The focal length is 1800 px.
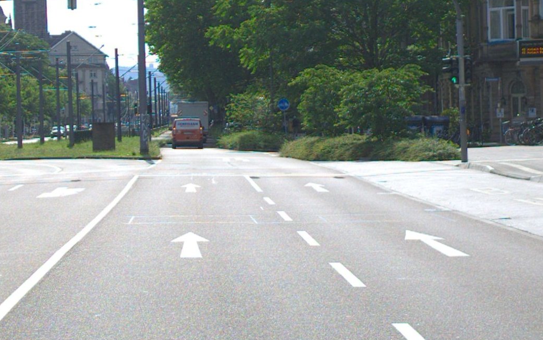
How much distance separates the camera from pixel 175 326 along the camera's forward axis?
13307 millimetres

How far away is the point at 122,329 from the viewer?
42.8ft

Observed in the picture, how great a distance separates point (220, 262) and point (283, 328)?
6.29 metres

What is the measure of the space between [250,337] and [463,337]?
1.49 metres

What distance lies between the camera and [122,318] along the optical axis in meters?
13.8

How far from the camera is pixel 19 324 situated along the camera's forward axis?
13.4m

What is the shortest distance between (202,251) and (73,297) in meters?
5.83

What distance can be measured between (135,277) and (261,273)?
4.35 ft

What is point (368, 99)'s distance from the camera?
218 feet

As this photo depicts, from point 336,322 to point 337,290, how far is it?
8.17ft

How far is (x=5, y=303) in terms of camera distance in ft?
49.4

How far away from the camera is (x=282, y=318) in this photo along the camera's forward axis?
13766 millimetres

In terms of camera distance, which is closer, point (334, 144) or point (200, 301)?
point (200, 301)

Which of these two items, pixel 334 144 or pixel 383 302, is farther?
pixel 334 144

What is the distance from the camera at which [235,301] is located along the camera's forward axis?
15040 millimetres

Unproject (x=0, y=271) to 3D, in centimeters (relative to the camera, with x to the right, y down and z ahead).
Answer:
(-280, 104, 1852)

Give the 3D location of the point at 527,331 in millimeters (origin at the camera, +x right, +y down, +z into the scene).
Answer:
(1834, 1148, 12961)

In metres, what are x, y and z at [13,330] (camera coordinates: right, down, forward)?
(-1.88, 1.16, 13.04)

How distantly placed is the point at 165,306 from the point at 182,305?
0.22m

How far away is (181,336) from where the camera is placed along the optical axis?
12694 mm
